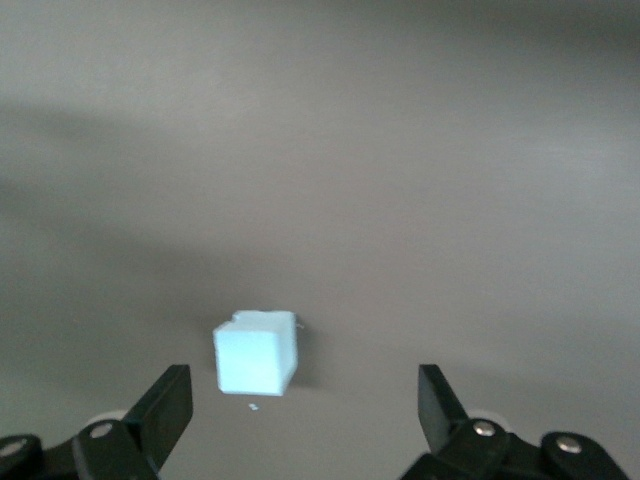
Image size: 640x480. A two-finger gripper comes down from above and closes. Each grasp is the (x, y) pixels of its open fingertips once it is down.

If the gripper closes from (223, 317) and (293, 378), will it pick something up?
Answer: Yes

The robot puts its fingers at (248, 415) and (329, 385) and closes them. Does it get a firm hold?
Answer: No

